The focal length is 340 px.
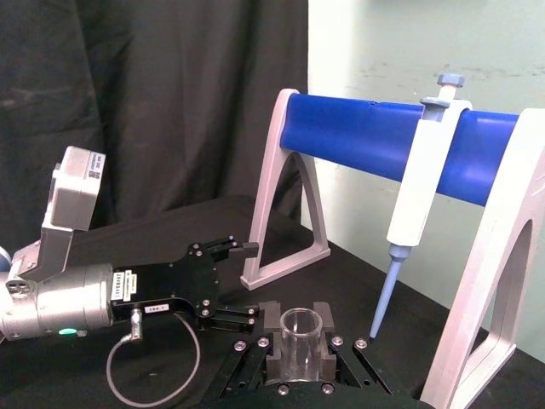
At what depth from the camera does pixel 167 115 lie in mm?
719

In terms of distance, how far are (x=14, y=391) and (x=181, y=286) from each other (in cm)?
22.3

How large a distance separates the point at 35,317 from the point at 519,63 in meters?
0.746

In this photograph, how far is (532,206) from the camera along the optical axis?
246 millimetres

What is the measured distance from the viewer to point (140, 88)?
690 millimetres

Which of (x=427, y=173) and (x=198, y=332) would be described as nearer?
(x=427, y=173)

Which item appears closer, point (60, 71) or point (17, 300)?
point (17, 300)

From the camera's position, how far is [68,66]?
0.603 m

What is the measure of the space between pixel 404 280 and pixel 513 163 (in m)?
0.738

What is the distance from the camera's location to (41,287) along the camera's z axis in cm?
27.3

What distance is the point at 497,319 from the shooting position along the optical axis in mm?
359

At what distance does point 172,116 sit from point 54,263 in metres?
0.535

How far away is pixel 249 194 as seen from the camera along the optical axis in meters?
0.873

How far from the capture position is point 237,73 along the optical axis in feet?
2.441

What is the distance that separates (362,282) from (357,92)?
21.08 inches

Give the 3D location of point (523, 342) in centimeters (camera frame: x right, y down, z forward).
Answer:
(52.0, 28.5, 68.8)

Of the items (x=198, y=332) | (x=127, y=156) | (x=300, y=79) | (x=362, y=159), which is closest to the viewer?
(x=362, y=159)

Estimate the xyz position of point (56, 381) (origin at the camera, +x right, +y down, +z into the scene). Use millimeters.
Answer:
(-232, 190, 358)

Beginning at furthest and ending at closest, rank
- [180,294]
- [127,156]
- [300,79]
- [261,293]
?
[300,79] > [127,156] > [261,293] > [180,294]

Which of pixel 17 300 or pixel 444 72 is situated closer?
pixel 17 300

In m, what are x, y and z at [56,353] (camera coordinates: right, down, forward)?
(-0.254, 0.175, 0.392)

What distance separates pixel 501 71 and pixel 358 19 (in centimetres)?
34.9

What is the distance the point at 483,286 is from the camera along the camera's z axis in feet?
0.818
